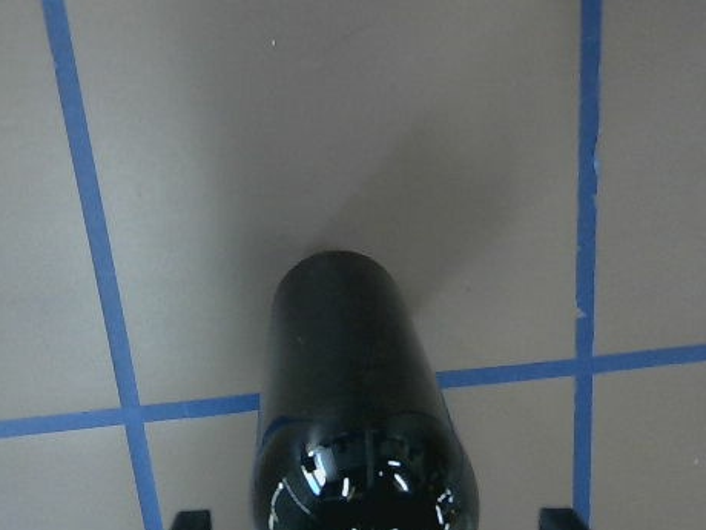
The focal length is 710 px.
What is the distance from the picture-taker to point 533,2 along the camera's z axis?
0.341 meters

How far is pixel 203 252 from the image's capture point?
359 mm

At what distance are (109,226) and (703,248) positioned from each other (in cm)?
30.6

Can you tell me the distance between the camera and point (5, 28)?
32.5 cm

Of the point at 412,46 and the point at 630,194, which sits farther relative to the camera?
the point at 630,194

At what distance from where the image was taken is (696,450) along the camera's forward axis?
41.1 centimetres

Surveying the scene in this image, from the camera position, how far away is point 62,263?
1.163ft

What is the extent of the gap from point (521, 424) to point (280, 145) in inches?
7.96

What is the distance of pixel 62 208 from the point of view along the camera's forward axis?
13.68 inches

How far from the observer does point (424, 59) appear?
13.53 inches

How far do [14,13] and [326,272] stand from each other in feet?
0.615

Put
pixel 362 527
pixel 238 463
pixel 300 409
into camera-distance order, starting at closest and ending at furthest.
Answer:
pixel 362 527, pixel 300 409, pixel 238 463

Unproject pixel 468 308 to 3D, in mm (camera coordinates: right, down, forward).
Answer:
(61, 23, 378)

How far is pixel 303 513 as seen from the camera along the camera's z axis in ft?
0.648

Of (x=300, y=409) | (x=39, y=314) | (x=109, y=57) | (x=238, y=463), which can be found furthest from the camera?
(x=238, y=463)

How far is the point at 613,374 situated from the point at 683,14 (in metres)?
0.185

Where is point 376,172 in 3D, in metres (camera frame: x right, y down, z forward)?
(0.012, -0.046, 0.356)

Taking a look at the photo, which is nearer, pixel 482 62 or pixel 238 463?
pixel 482 62

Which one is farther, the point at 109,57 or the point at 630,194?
the point at 630,194

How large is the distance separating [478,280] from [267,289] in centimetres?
11.0

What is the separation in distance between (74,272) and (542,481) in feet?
0.926

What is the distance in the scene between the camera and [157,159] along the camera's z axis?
0.345 meters

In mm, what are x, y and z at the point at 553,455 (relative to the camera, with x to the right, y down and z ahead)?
(113, 108, 404)
